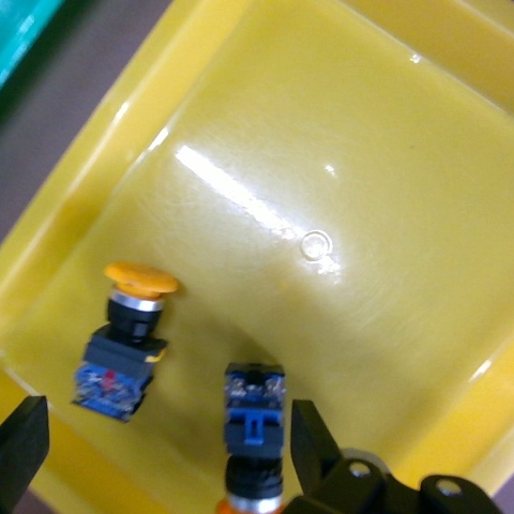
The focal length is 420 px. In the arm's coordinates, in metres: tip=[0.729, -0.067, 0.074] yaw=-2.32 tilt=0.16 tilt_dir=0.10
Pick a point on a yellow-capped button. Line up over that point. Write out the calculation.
Yellow-capped button: pixel (139, 281)
Where the gripper would land: (196, 363)
Gap right in the picture ≈ -0.024 m
Gap up in the picture ≈ 0.048 m
Picture right, in the arm's axes = (cos(yaw), sin(yaw)) = (cos(-2.32), sin(-2.32)) = (-0.681, -0.732)
Picture up, in the arm's axes = (-sin(yaw), cos(yaw)) = (0.732, -0.681)
Move = gap right × picture right + gap up × picture up = -0.024 × (-0.681, -0.732) + 0.048 × (0.732, -0.681) = (0.051, -0.015) m
New position = tip + move = (0.729, -0.067) + (0.051, -0.015) = (0.780, -0.082) m
Distance to move = √(0.051² + (-0.015)²) = 0.053 m
Lined up already (within 0.02 m)? 0.053 ≥ 0.02, so no
